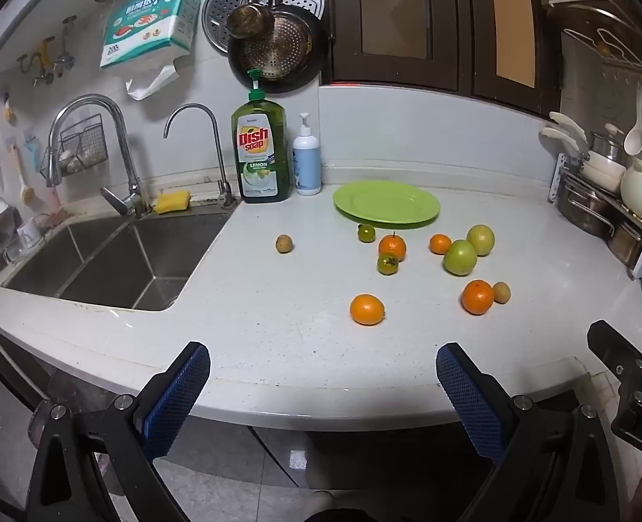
**Question:** If you measured from the camera, would the surface at 430,217 or the surface at 145,151 be closer? Reply in plain English.
**Answer:** Of the surface at 430,217 and the surface at 145,151, the one in front from the camera's view is the surface at 430,217.

**Question:** If you measured from the camera, would the surface at 230,253 or the surface at 191,354 be closer? Reply in plain English.
**Answer:** Of the surface at 230,253 and the surface at 191,354, the one in front from the camera's view is the surface at 191,354.

**Question:** If you measured from the camera, would the surface at 286,174 or the surface at 198,256 be closer? Reply in plain English.
**Answer:** Of the surface at 286,174 and the surface at 198,256, the one in front from the camera's view is the surface at 286,174.

**Question:** Say the depth of the surface at 400,426. Reply in plain English.
**Answer:** Seen from the camera, the surface at 400,426 lies at a depth of 212 millimeters.

**Question:** Determine the distance from the surface at 430,217 to the surface at 286,174. Reply in plain English.
**Answer:** The surface at 430,217 and the surface at 286,174 sit about 313 millimeters from each other.

**Question:** Judging from the image, how far is the surface at 191,354 from the surface at 198,256? Reply in plain English.
**Answer:** Between the surface at 191,354 and the surface at 198,256, the distance is 655 millimeters.

